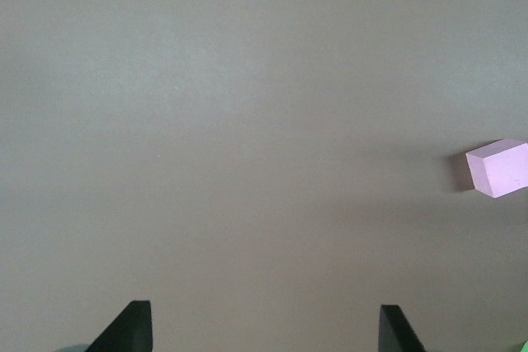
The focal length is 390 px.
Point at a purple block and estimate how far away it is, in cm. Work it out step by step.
Pixel: (501, 166)
Edge pixels: (494, 143), (510, 192)
Size in the image = √((510 - 494)² + (192 - 143)²) = 52 px
Physical size ≈ 7.3 cm
Depth = focal length × physical size / size in the image = 390 × 7.3 / 52 = 54.8 cm
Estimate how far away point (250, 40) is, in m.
0.56
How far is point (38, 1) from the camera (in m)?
0.56
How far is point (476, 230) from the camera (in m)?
0.61
